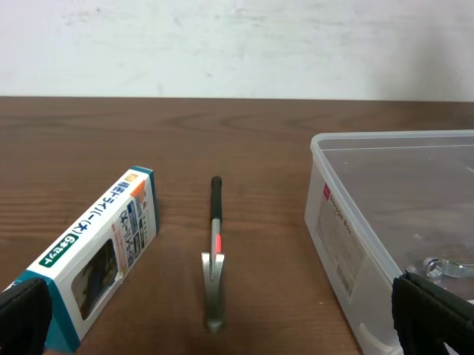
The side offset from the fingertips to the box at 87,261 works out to 99 millimeters left.
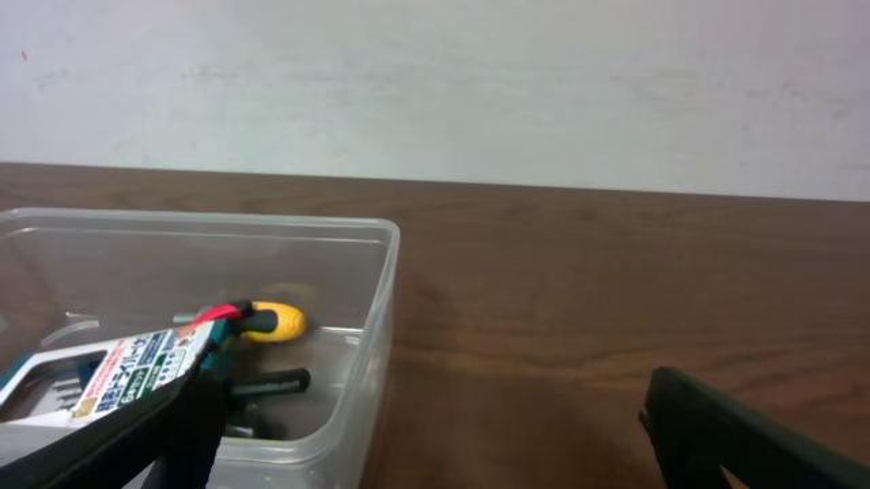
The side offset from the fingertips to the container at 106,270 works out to 262 millimeters left.
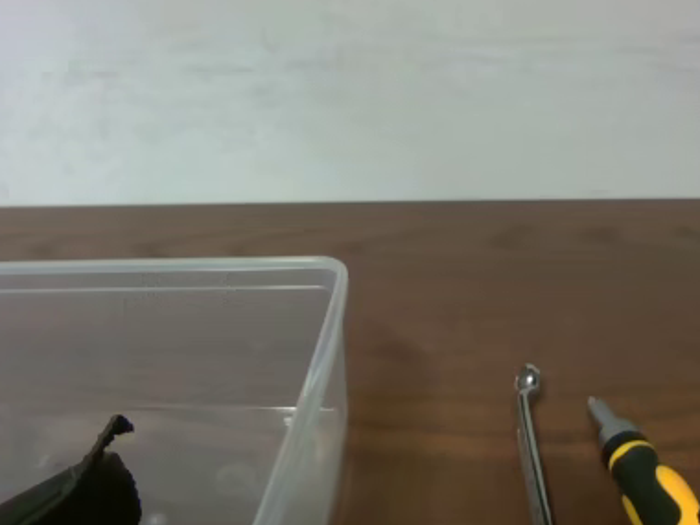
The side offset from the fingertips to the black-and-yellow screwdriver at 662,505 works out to 104 millimeters right.
